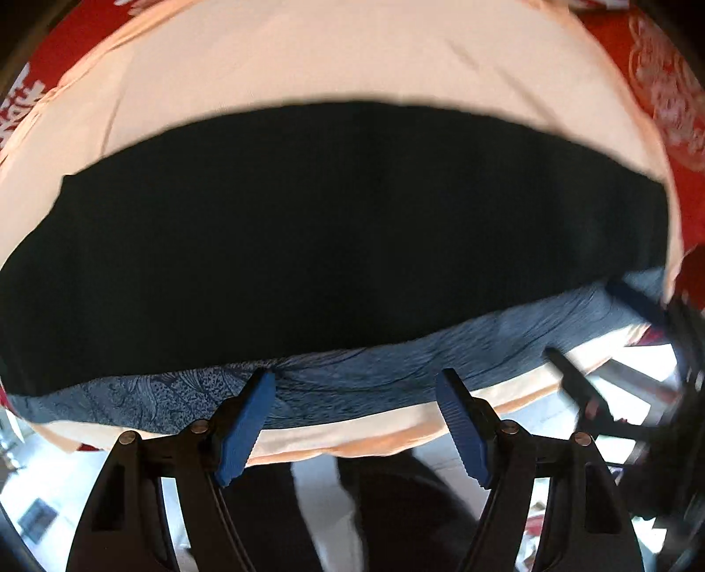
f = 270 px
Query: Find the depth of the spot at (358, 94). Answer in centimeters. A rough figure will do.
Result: 15 centimeters
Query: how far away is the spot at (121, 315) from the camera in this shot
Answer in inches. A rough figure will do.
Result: 6 inches
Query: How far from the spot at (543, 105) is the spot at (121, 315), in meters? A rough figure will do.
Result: 0.39 meters
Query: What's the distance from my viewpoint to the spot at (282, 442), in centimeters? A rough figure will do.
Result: 18 centimeters
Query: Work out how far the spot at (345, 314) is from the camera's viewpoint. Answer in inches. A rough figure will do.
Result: 6 inches
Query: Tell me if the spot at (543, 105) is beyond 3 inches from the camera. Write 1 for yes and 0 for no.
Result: 1
